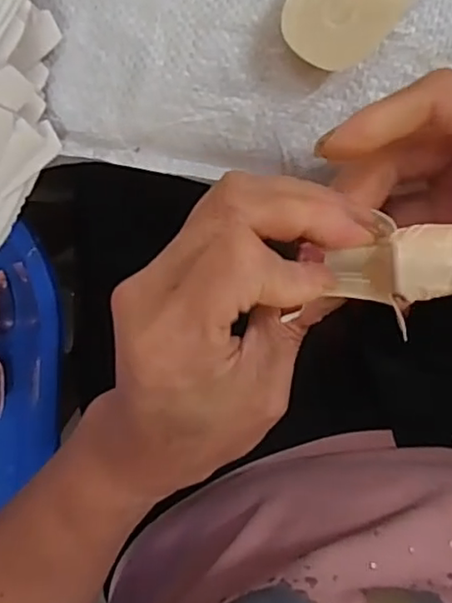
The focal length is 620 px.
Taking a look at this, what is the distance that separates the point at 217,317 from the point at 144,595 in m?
0.21

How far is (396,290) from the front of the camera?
18.9 centimetres

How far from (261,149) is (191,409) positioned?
0.412ft

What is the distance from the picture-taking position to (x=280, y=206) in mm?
189

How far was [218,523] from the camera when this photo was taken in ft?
1.04

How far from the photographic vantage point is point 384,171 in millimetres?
223

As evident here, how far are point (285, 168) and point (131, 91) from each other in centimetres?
7.4

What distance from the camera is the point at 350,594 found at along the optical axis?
0.24 m

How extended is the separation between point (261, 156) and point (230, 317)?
4.44 inches

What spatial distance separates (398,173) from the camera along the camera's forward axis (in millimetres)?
222

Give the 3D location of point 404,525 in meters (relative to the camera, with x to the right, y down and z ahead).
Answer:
(0.075, 0.095, 0.273)

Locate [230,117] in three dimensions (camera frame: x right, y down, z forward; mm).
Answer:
(2, -79, 262)

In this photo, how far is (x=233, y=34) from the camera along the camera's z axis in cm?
25.4

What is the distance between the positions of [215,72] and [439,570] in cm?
22.4

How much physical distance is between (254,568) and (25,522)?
10.1cm

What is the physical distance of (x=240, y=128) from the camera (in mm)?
263

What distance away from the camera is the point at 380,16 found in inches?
9.41

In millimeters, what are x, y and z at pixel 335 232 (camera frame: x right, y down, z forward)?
(34, -22, 195)
